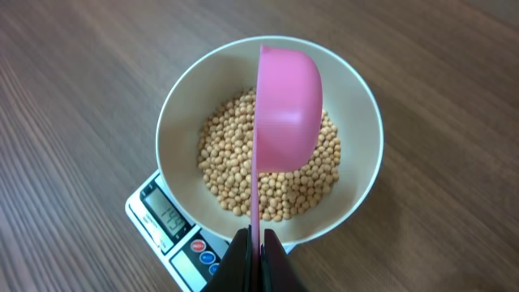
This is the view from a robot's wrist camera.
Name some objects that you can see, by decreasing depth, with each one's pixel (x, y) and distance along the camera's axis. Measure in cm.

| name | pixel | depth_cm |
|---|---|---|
| white digital kitchen scale | [191, 254] | 24.9 |
| white bowl | [214, 79] | 23.8 |

